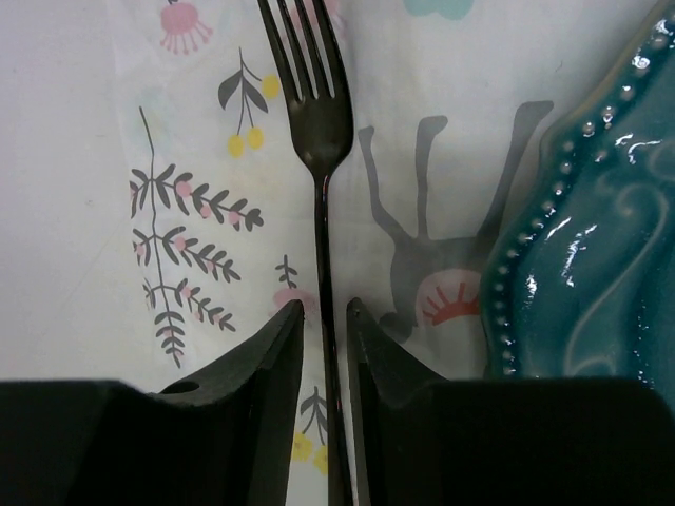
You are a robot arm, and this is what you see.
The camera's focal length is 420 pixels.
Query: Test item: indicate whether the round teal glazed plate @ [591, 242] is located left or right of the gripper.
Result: Aligning the TCP with the round teal glazed plate @ [591, 242] requires a shift to the right.
